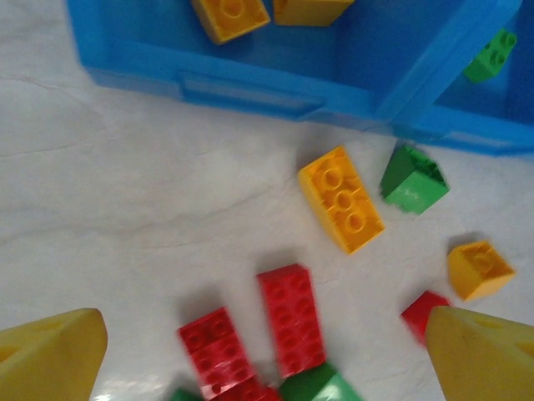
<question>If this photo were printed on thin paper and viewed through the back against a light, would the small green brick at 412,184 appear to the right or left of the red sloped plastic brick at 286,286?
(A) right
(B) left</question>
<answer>B</answer>
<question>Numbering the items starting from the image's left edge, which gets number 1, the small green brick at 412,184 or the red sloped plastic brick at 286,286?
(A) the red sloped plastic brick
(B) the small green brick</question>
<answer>A</answer>
